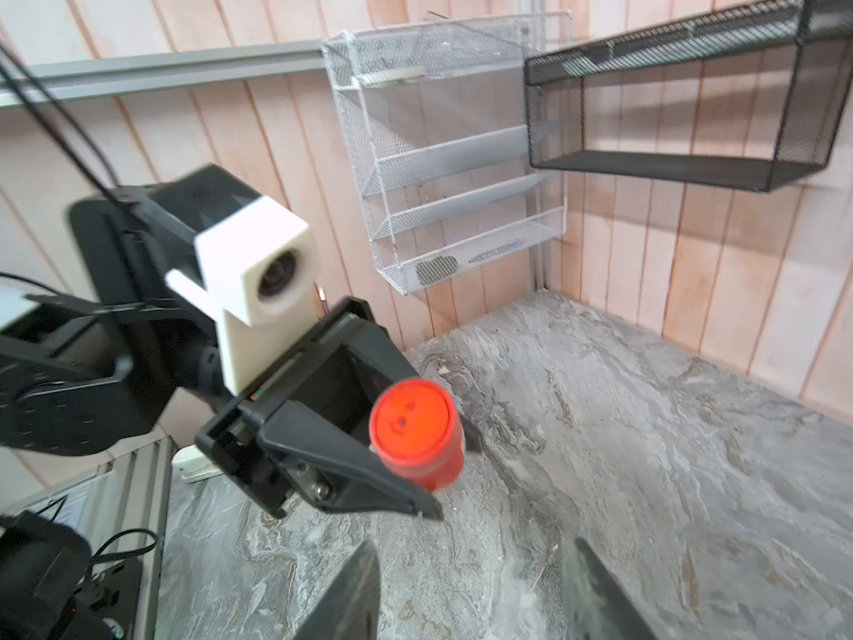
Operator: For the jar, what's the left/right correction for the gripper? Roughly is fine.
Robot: left: 2 centimetres
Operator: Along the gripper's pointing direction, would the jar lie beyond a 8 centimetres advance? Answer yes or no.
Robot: no
